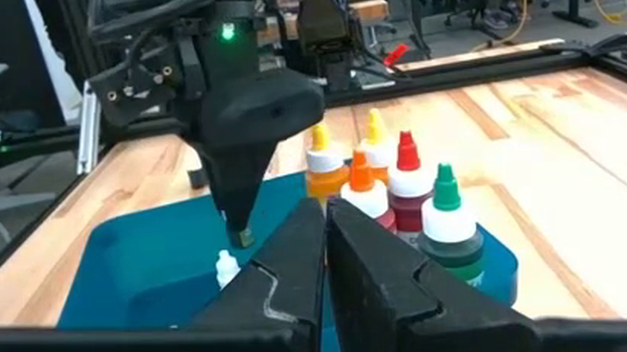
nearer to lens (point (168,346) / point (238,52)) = Point (168,346).
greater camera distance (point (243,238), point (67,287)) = Point (67,287).
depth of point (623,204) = 16.3 in.
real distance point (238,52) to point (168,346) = 11.4 in.
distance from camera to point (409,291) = 2.7 in.
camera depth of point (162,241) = 16.2 in.
